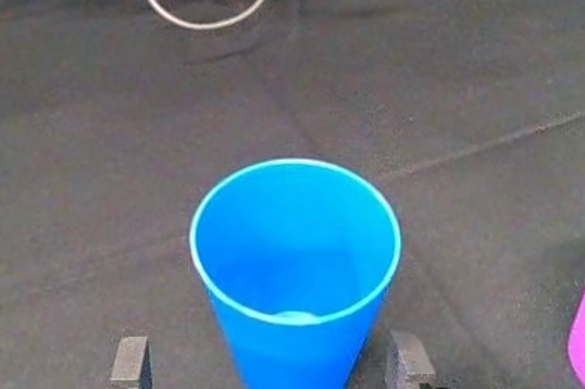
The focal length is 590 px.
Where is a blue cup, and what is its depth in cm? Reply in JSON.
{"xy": [293, 237], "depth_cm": 22.1}
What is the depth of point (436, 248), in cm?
27.2
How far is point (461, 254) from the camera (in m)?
0.27
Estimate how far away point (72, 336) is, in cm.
25.2
